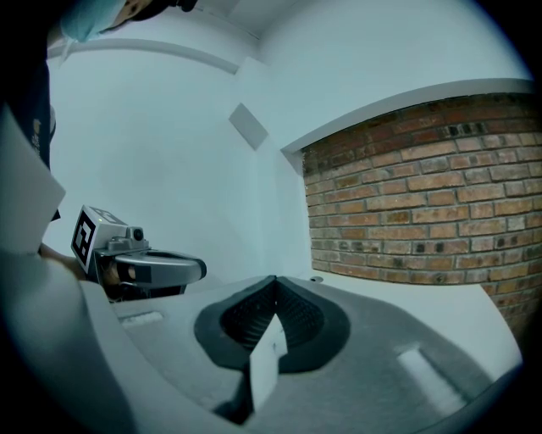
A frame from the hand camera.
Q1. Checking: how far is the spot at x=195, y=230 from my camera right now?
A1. 0.474 m.

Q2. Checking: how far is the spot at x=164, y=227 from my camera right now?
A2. 0.398 m.

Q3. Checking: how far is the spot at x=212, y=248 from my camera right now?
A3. 0.506 m.

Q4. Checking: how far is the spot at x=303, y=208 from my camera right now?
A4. 0.699 m.

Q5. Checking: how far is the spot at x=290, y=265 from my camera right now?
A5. 0.604 m.

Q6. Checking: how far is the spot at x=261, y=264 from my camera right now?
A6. 0.643 m.

